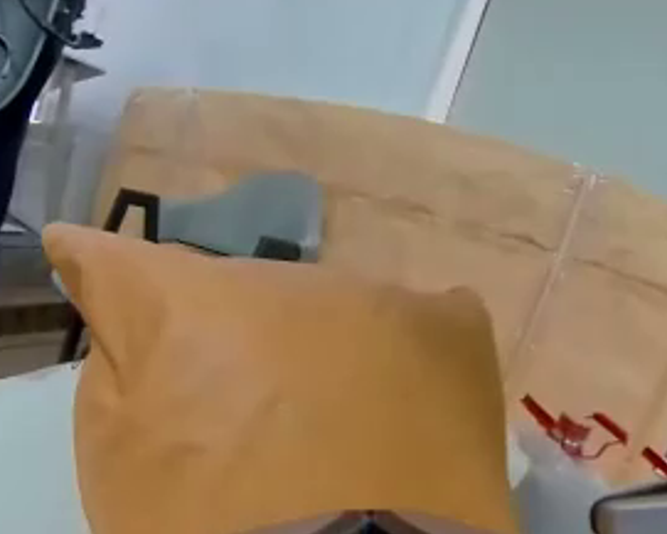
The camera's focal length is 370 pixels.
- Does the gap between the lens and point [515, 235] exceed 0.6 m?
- yes
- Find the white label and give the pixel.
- I can't find the white label in this picture.
